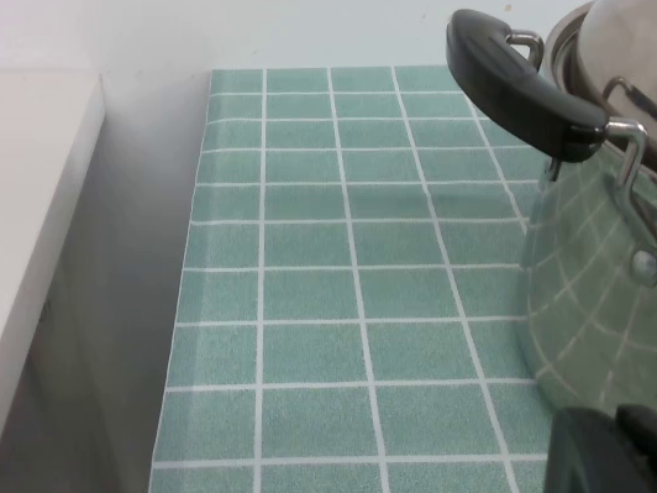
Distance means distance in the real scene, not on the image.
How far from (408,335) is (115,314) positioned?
42.7cm

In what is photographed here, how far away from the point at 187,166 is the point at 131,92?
0.073m

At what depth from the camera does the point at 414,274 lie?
1.239ft

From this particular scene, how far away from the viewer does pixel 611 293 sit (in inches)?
9.98

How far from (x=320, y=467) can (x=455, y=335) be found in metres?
0.097

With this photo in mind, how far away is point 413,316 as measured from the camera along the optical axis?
13.88 inches

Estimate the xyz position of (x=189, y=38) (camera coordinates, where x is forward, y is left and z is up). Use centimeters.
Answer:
(55.1, 10.2, 15.2)

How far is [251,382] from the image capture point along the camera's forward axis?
31.6 cm

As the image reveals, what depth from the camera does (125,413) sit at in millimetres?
774

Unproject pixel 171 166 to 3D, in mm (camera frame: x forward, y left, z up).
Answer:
(612, 129, 66)

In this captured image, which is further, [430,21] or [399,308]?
[430,21]

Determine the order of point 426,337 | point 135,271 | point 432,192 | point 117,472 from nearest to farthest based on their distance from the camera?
1. point 426,337
2. point 432,192
3. point 135,271
4. point 117,472

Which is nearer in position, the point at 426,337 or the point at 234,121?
the point at 426,337

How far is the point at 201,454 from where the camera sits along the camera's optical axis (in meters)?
0.286

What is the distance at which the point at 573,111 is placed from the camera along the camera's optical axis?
0.192 meters

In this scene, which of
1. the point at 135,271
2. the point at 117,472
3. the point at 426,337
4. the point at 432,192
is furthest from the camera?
the point at 117,472

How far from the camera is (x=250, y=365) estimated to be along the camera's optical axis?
324 millimetres

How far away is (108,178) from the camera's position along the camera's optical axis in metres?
0.615

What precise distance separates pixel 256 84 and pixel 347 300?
0.781 ft

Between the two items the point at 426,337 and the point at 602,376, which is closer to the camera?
the point at 602,376

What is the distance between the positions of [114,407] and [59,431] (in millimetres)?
154

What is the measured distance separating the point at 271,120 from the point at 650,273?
0.314m

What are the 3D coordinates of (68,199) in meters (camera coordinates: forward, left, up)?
(0.450, 0.157, 0.028)
